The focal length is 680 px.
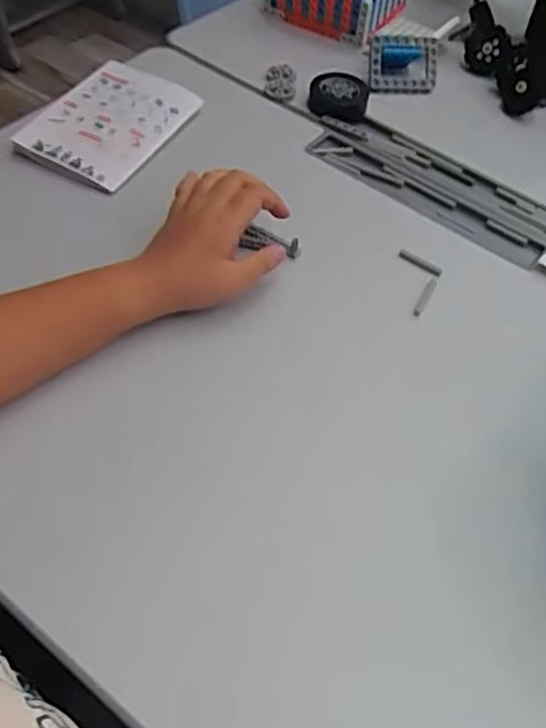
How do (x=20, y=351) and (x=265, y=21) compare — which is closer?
(x=20, y=351)

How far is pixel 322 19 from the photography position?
76.2cm

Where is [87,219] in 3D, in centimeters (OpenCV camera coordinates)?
(-16.6, -12.9, 62.1)

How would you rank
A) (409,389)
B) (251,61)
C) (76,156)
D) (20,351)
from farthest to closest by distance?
(251,61) > (76,156) > (409,389) > (20,351)

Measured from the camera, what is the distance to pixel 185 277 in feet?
1.61

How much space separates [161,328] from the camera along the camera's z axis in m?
0.51

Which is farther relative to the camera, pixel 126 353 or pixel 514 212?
pixel 514 212

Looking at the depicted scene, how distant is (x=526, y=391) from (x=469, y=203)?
21.3 centimetres

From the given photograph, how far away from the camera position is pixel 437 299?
0.54 meters

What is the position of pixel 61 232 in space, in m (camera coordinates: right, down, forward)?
(-0.191, -0.118, 0.628)

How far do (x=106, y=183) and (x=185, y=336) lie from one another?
0.18m

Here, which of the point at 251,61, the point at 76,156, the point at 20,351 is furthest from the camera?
the point at 251,61

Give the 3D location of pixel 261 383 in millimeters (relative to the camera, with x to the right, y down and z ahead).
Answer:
(-9, 15, 506)

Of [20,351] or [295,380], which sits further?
[295,380]

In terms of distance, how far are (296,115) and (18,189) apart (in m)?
0.27

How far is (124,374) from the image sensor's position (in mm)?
500

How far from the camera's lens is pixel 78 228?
625 mm

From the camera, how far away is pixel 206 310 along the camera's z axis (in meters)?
0.51

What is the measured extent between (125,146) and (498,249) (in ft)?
1.12

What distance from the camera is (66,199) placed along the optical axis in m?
0.61

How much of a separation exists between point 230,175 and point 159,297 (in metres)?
0.12

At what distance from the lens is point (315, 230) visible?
58.1 cm

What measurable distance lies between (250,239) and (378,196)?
0.439 ft
